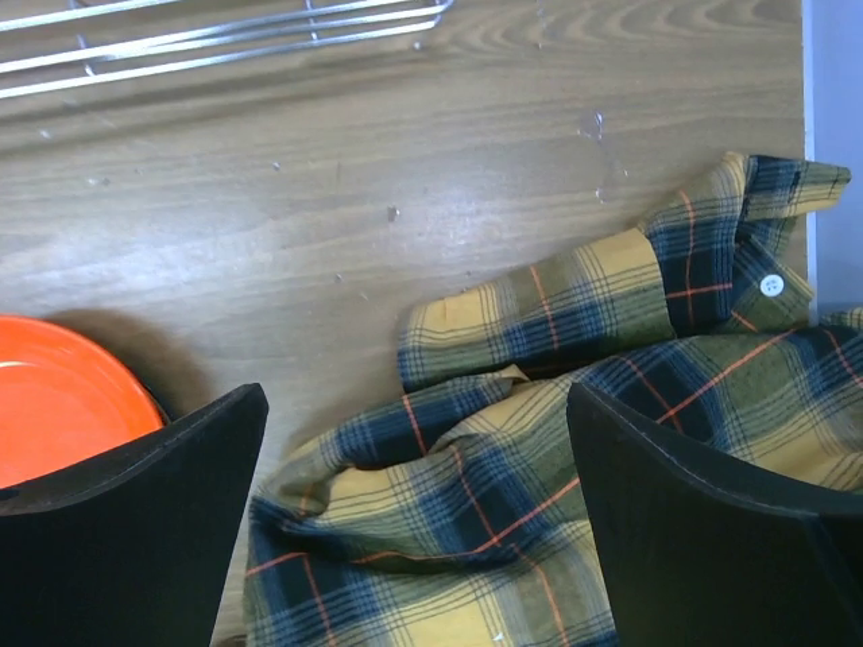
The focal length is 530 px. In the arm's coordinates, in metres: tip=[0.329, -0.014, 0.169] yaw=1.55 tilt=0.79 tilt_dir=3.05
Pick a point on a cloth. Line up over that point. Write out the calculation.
Cloth: pixel (424, 525)
Where the gripper would land: (406, 345)
Offset right in the image ≈ 0.006 m
Offset up in the image ≈ -0.078 m
Image right, in the arm's axes = (cos(yaw), sin(yaw)) = (cos(1.55), sin(1.55)) = (0.021, 1.000)
Image up, in the arm's axes = (-sin(yaw), cos(yaw)) = (-1.000, 0.021)
Move = offset right × image right + offset up × image up = 0.006 × (0.021, 1.000) + (-0.078) × (-1.000, 0.021) = (0.078, 0.004) m
Target = tip + move = (0.329, -0.014) + (0.078, 0.004) = (0.407, -0.010) m
Length of the move = √(0.078² + 0.004²) = 0.078 m
Lined up already (within 0.02 m)? 0.078 ≥ 0.02, so no
